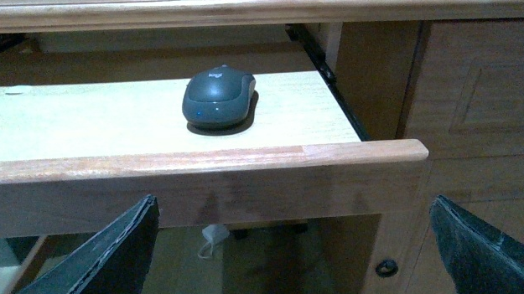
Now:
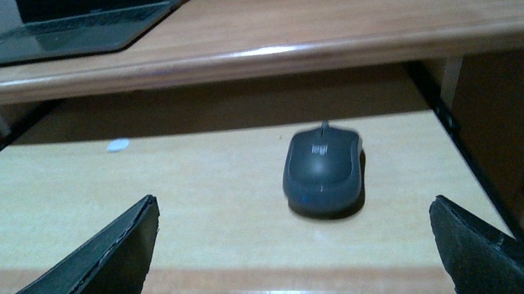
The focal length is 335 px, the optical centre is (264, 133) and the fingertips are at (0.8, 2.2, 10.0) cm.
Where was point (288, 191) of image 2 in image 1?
[186, 110]
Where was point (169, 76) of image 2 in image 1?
[80, 20]
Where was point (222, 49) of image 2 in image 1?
out of view
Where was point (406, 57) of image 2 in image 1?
[296, 20]
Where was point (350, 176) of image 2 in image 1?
[239, 96]
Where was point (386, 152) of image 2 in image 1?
[275, 94]
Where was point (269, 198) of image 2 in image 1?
[170, 123]
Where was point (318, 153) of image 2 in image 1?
[214, 77]
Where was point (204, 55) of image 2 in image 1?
[116, 2]
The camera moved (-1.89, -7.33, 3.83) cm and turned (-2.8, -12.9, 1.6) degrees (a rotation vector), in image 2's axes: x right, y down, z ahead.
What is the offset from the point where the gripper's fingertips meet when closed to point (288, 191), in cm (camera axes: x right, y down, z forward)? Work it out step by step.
Match in image 1: (186, 110)
Lens distortion: small
Without the rotation = (186, 110) rotated by (2.8, 12.9, -1.6) degrees = (262, 95)
Shift in y = 95 − 191 = -96 px
Pixels from centre = 95 − 133 = -38 px
Depth = (focal length × move down − pixels from centre × move ahead) ÷ shift = (335 × (-7.33) − (-38) × 3.83) ÷ (-96) = (-2455.55 − (-145.54)) ÷ (-96) = -2310.01 ÷ (-96) = 24.1 cm
Right of the camera = (x − centre x) × depth ÷ focal length = (288 − 264) × 24.1 ÷ 335 = 1.7 cm
Down from the camera = (y − centre y) × depth ÷ focal length = (191 − 133) × 24.1 ÷ 335 = 4.2 cm
Offset = (right, down, depth) − fingertips = (1.7, 4.2, 24.1) − (0.8, 2.2, 10.0) = (0.9, 2.0, 14.1) cm
Between the fingers? no
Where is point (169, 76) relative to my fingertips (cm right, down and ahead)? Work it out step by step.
Match in image 1: (80, 20)
Lens distortion: small
Without the rotation = (80, 20) rotated by (2.8, 12.9, -1.6) degrees = (164, 16)
Shift in y = 16 − 76 = -60 px
Pixels from centre = 16 − 133 = -117 px
Depth = (focal length × move down − pixels from centre × move ahead) ÷ shift = (335 × (-7.33) − (-117) × 3.83) ÷ (-60) = (-2455.55 − (-448.11)) ÷ (-60) = -2007.44 ÷ (-60) = 33.5 cm
Right of the camera = (x − centre x) × depth ÷ focal length = (169 − 264) × 33.5 ÷ 335 = -9.5 cm
Down from the camera = (y − centre y) × depth ÷ focal length = (76 − 133) × 33.5 ÷ 335 = -5.7 cm
Offset = (right, down, depth) − fingertips = (-9.5, -5.7, 33.5) − (0.8, 2.2, 10.0) = (-10.3, -7.9, 23.5) cm
Between the fingers? no
